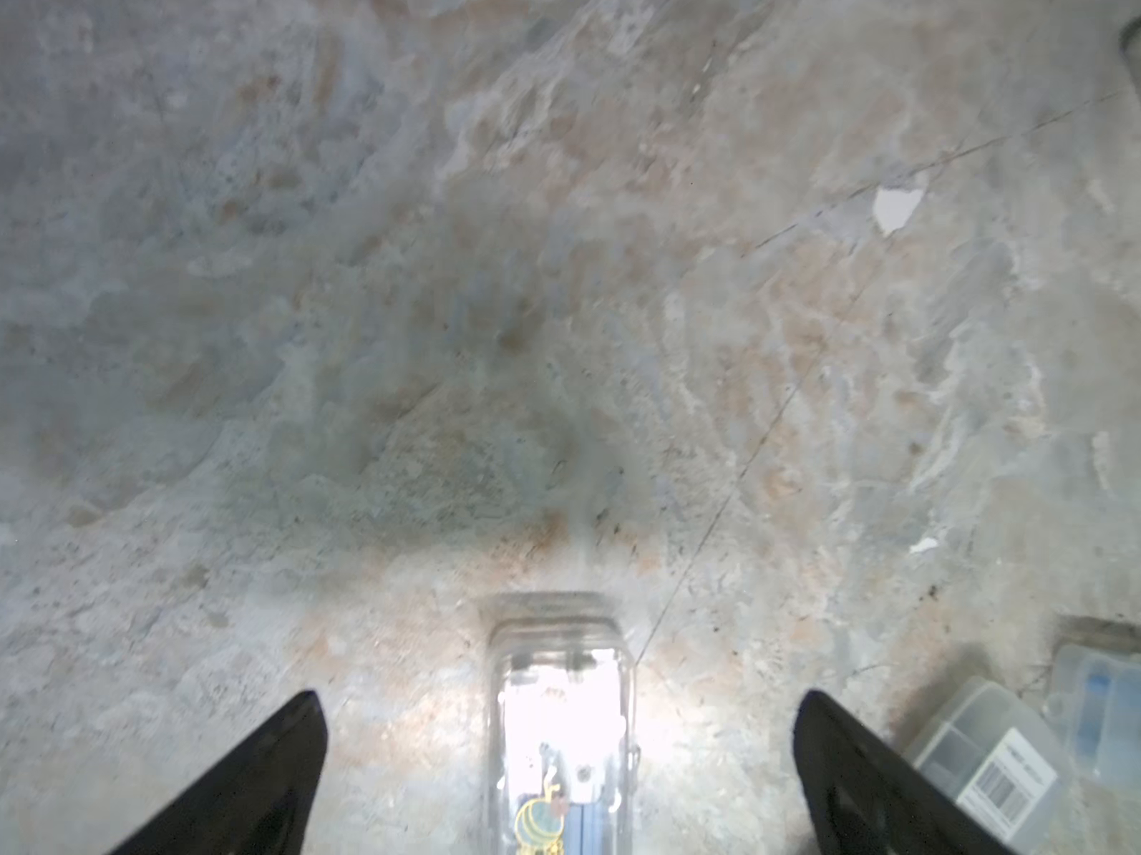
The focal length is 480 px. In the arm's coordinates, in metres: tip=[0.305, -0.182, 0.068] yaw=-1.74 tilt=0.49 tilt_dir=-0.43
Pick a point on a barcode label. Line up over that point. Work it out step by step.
Barcode label: at (1014, 778)
Spot straight below the gripper: (534, 604)
Gap right in the picture ≈ 0.155 m
Gap up in the picture ≈ -0.054 m
Picture right, in the arm's axes = (cos(yaw), sin(yaw)) = (cos(-1.74), sin(-1.74)) = (-0.168, -0.986)
Picture up, in the arm's axes = (-sin(yaw), cos(yaw)) = (0.986, -0.168)
Move = gap right × picture right + gap up × picture up = 0.155 × (-0.168, -0.986) + (-0.054) × (0.986, -0.168) = (-0.079, -0.144) m
New position = tip + move = (0.305, -0.182) + (-0.079, -0.144) = (0.226, -0.326) m
Length of the move = √((-0.079)² + (-0.144)²) = 0.164 m
Lined up to begin with (within 0.02 m)? 0.164 ≥ 0.02, so no
